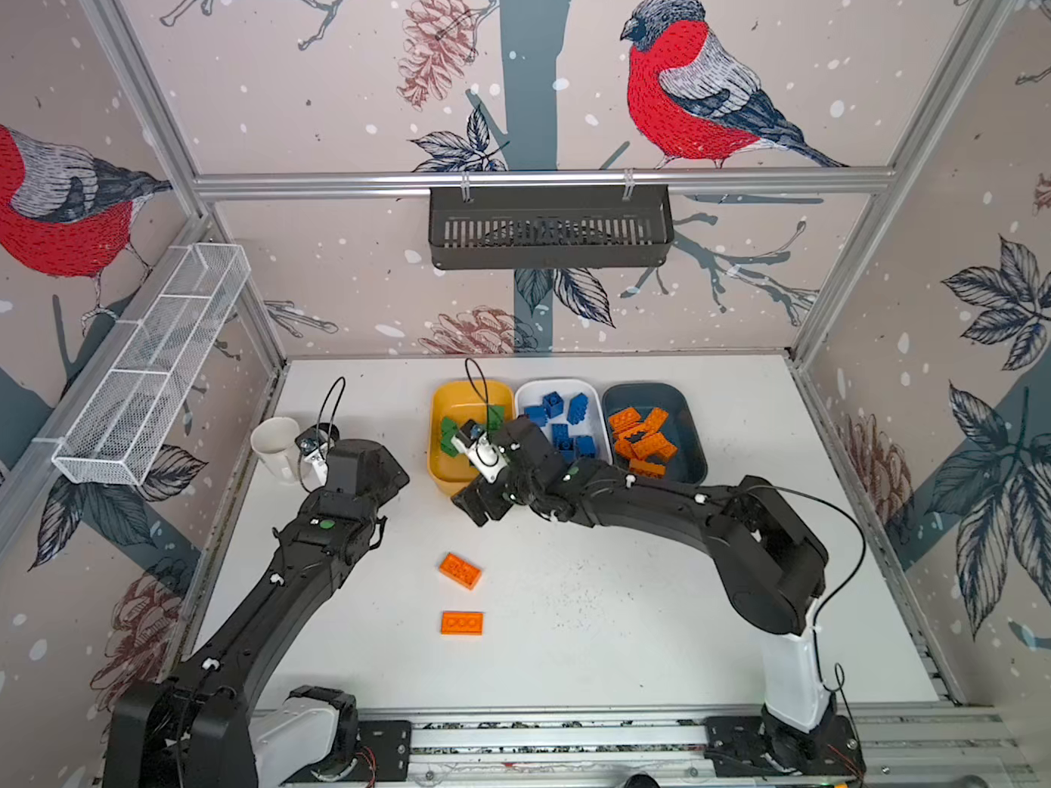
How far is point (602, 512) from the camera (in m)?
0.651
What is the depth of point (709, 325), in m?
1.229
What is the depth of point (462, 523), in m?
0.971
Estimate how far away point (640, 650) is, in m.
0.835
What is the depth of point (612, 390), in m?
1.079
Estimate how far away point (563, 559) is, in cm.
92.7
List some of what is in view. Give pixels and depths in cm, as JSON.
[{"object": "orange lego", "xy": [455, 568], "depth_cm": 90.7}, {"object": "orange lego", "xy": [454, 622], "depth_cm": 85.4}, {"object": "white wire mesh tray", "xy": [190, 297], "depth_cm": 89.4}]
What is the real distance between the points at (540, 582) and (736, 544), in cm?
45.8
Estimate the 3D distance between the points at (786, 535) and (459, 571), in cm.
53.3
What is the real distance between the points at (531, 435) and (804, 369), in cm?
86.8
